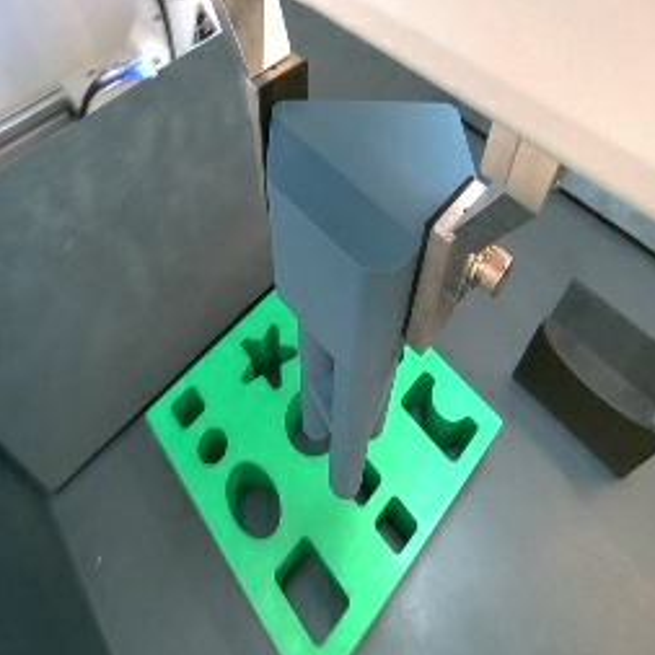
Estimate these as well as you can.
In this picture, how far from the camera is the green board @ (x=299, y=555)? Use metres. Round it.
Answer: 0.34 metres.
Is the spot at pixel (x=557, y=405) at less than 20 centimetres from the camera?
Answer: No.
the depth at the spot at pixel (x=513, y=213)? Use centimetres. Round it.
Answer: 10 centimetres.
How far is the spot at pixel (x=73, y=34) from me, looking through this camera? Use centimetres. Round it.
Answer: 61 centimetres.
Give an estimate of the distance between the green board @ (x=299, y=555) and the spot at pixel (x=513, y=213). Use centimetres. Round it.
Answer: 30 centimetres.
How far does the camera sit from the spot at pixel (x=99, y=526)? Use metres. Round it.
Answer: 0.38 metres.
